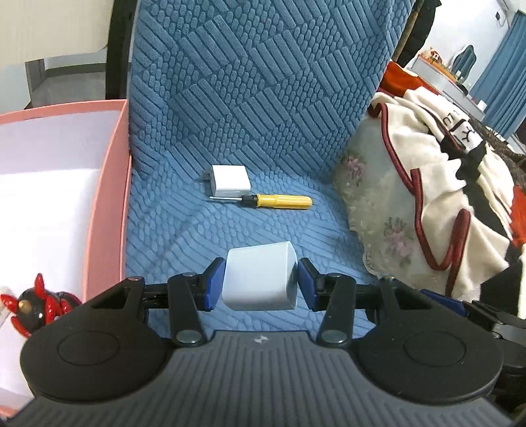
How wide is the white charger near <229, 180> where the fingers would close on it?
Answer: 0.059 metres
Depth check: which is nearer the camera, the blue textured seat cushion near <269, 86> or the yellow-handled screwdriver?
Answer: The blue textured seat cushion
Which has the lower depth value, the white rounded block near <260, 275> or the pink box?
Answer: The white rounded block
